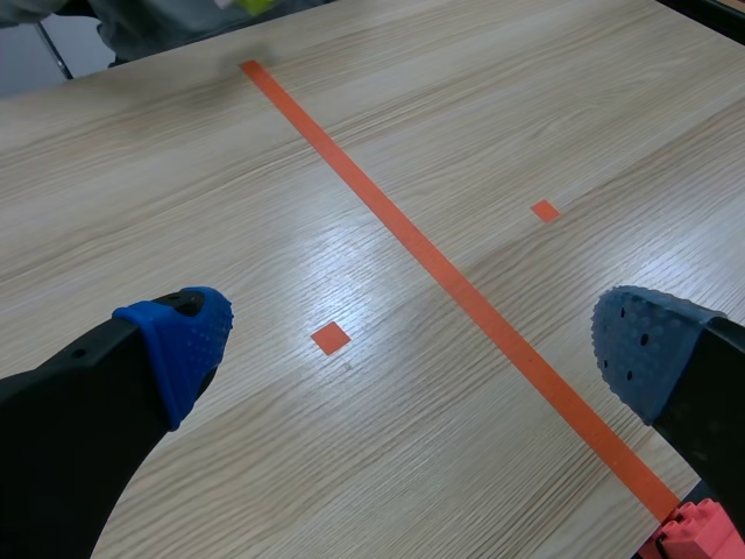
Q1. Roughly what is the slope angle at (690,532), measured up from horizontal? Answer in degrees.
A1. approximately 86°

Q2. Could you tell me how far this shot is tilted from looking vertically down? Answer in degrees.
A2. approximately 32°

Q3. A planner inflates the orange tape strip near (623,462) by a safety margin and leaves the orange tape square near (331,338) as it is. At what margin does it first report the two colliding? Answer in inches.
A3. approximately 3.1 inches

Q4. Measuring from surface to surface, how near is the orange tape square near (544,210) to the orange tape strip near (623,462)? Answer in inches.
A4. approximately 3.6 inches

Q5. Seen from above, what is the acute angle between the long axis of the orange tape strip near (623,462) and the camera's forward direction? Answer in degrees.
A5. approximately 39°

